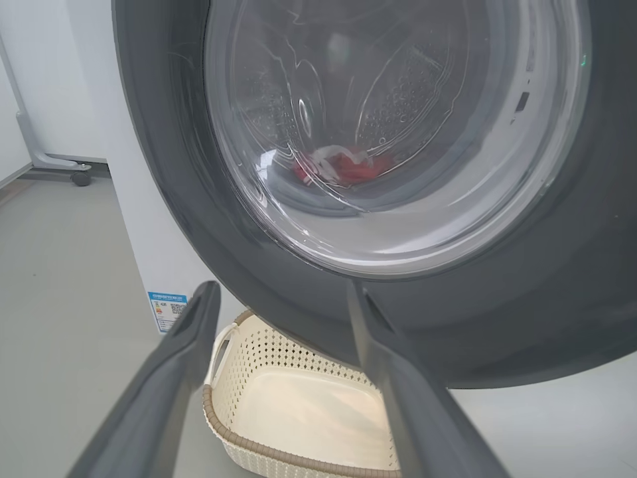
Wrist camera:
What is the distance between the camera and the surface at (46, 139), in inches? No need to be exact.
37in

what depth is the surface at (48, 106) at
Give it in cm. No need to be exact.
88cm

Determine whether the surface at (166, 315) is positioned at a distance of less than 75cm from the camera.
Yes

